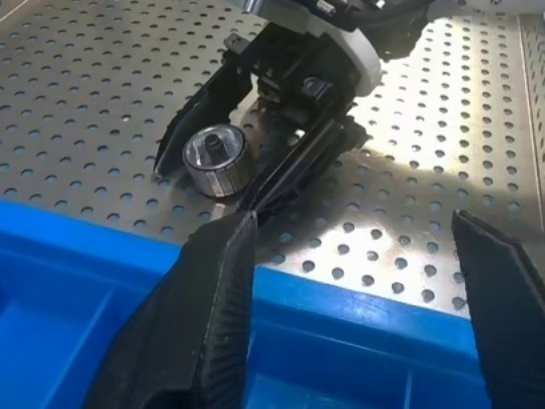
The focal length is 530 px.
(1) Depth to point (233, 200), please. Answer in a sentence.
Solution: From the viewpoint of this photo, point (233, 200) is 0.289 m away.
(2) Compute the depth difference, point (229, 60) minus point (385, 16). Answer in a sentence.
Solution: The range offset of point (229, 60) beyond point (385, 16) is 0.052 m.
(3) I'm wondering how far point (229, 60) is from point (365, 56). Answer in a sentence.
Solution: As the crow flies, point (365, 56) to point (229, 60) is 0.078 m.
